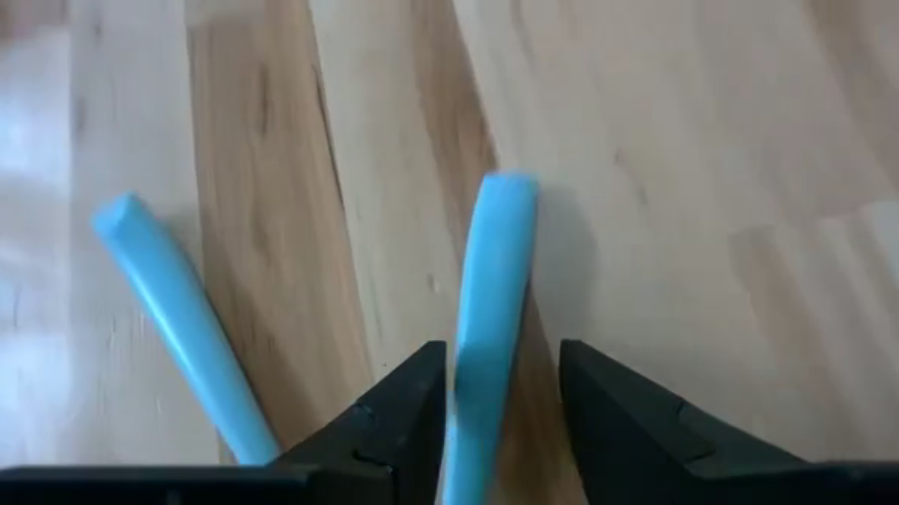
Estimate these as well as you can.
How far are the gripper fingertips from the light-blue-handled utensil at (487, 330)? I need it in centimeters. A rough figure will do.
1 centimeter
